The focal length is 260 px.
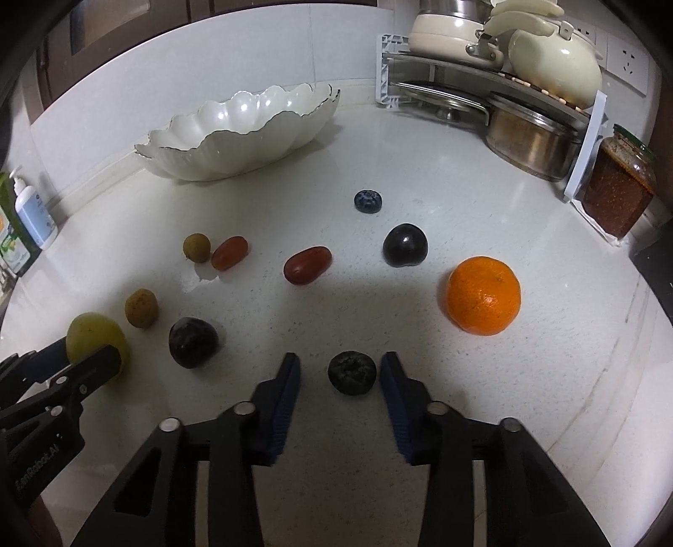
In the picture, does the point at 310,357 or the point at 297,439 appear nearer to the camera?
the point at 297,439

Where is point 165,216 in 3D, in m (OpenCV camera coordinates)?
(-0.189, -0.079, 0.228)

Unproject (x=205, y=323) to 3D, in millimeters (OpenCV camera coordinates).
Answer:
(-74, 19, 128)

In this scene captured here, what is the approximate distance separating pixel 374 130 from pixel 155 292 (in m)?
0.359

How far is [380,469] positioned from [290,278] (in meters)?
0.119

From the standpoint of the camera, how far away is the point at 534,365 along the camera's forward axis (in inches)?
4.77

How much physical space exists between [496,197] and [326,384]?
0.249 meters

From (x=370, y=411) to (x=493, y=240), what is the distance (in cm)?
16.6

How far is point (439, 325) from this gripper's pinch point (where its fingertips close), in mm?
61

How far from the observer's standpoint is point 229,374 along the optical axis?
0.128m

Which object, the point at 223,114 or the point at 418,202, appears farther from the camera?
the point at 223,114

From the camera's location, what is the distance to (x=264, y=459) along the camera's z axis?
63 millimetres

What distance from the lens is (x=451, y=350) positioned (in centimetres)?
13.3

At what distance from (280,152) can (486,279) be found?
232 mm

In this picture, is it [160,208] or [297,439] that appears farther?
[160,208]

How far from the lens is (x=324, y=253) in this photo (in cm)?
16.2

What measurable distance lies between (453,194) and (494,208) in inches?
1.74

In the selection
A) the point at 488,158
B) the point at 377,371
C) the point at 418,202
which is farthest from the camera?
the point at 488,158

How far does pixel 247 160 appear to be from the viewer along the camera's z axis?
0.748 feet

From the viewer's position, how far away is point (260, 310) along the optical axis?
0.501 ft

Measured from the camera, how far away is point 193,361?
11.9cm

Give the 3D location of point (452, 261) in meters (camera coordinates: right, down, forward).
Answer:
(0.080, -0.020, 0.173)

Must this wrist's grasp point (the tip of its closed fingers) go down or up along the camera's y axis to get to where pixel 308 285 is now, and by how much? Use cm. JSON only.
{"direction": "up", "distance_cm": 3.9}

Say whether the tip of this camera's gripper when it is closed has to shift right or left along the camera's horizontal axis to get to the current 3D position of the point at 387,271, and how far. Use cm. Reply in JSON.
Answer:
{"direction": "right", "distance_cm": 3.0}

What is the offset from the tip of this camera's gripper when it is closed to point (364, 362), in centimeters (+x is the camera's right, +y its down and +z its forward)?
(1.0, -0.3, -1.1)

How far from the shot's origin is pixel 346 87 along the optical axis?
1.361ft

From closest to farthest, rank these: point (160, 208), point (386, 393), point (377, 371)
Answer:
point (386, 393), point (377, 371), point (160, 208)
